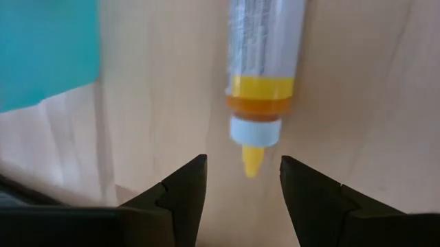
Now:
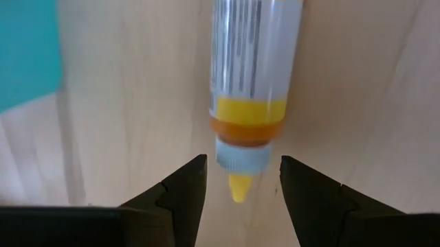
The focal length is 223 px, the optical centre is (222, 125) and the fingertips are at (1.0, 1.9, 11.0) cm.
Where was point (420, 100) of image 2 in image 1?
[417, 85]
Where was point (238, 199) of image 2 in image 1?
[251, 174]
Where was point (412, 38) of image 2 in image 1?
[408, 26]
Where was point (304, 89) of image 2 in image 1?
[309, 81]
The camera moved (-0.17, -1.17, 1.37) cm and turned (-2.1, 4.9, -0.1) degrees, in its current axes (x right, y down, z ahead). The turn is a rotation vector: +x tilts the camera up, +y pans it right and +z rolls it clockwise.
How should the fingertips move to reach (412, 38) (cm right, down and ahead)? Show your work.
In image 1: (408, 26)
Lens distortion: small
Corrected for the turn = (408, 26) rotated by (2.1, -4.9, 0.1) degrees = (381, 23)
Disparity in x = 381 - 412 = -31 px
Pixels from centre = 381 - 222 = 159 px
Depth = (focal length * move right - pixels from centre * move ahead) / disparity = (223 * (-0.17) - 159 * 1.37) / (-31) = (-37.91 - 217.83) / (-31) = -255.74 / (-31) = 8.2 cm
Right of the camera ~ 7.1 cm
Down from the camera ~ -3.3 cm
From the fingertips = (right, down, depth) - fingertips = (7.1, -3.3, 8.2) - (1.0, 1.9, 11.0) = (6.1, -5.2, -2.8) cm
Between the fingers? no
